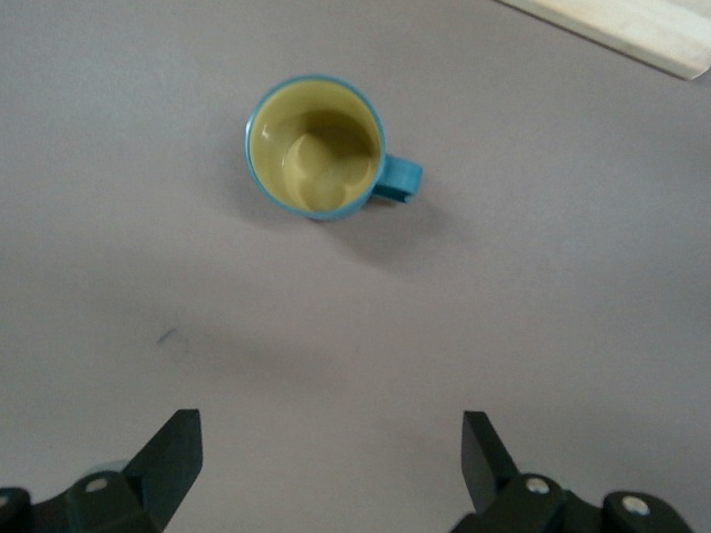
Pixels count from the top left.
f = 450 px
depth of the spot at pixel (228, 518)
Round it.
37 cm
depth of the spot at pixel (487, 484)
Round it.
12 cm
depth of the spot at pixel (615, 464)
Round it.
36 cm
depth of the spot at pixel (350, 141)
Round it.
34 cm
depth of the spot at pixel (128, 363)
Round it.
37 cm
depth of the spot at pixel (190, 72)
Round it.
36 cm
